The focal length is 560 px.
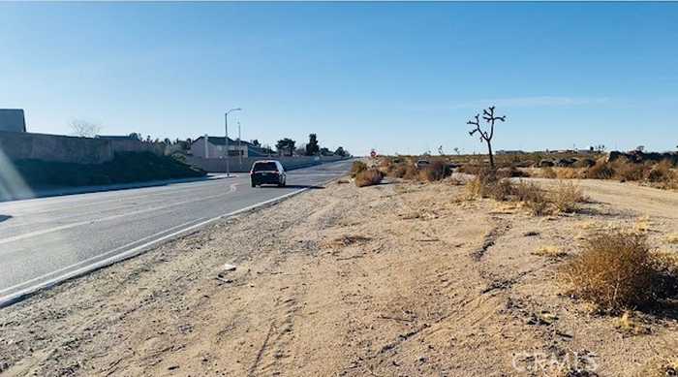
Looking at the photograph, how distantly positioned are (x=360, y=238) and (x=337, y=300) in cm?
498

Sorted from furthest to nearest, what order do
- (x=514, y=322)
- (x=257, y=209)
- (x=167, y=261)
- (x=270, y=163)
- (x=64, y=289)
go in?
(x=270, y=163) → (x=257, y=209) → (x=167, y=261) → (x=64, y=289) → (x=514, y=322)

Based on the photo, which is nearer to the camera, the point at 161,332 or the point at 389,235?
the point at 161,332

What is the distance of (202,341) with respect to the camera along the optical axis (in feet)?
18.1

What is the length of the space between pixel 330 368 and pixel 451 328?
1445 mm

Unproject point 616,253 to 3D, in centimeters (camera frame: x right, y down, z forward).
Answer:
(278, 65, 565)

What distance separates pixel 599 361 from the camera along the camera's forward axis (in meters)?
4.49

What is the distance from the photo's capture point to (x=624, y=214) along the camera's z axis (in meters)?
13.8

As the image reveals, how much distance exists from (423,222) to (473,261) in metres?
5.55

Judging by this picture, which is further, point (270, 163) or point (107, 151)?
point (107, 151)

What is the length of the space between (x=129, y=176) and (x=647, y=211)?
156 ft

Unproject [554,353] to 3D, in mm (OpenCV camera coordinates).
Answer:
(1784, 1363, 4676)

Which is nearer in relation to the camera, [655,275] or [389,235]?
[655,275]

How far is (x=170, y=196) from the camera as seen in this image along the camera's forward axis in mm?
27797

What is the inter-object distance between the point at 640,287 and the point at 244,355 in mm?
3909

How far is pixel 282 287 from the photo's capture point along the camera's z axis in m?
7.64

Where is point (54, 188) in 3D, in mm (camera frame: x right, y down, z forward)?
(-20383, 0, 40500)

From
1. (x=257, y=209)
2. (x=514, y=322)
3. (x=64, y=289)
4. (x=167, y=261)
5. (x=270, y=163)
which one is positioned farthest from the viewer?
(x=270, y=163)

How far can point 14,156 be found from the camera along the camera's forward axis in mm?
43094

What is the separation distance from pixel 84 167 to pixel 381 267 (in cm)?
4715

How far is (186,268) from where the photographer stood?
9227 millimetres

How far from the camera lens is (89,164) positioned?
171ft

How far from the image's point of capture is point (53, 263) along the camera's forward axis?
9891 mm
